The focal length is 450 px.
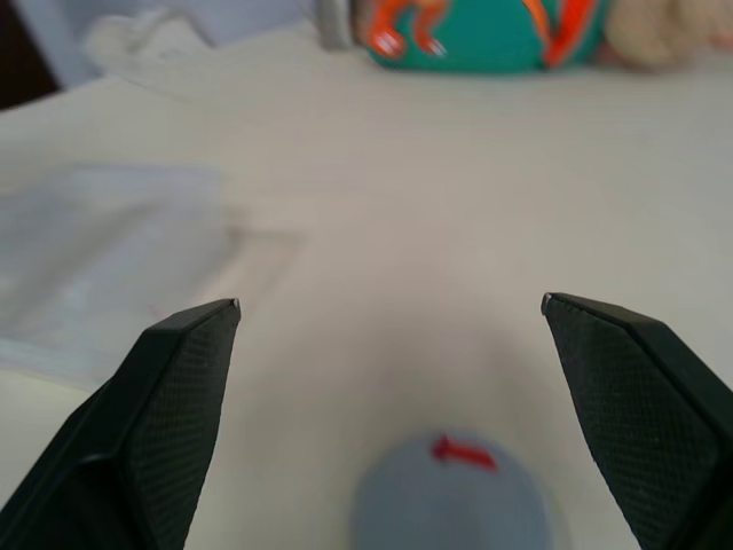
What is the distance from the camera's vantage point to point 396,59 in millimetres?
488

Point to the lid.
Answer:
[454,501]

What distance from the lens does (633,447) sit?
0.07 meters

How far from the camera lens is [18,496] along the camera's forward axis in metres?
0.05

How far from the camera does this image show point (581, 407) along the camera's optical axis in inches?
3.41

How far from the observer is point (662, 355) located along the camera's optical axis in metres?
0.07

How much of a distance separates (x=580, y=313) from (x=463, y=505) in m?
0.06

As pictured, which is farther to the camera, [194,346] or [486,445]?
[486,445]

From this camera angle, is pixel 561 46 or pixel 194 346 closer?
pixel 194 346

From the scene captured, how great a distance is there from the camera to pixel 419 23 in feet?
1.51

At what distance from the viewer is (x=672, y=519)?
0.205 ft

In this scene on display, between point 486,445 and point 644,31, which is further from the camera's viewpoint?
point 644,31

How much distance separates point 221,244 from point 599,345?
21.6 cm

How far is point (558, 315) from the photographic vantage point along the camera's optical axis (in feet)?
0.32

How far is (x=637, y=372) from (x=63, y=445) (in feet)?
0.27

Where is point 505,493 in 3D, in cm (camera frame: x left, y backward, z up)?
(-3.8, -11.6, -5.8)

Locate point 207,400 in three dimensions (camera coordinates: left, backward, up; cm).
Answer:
(2.7, -8.2, -2.4)
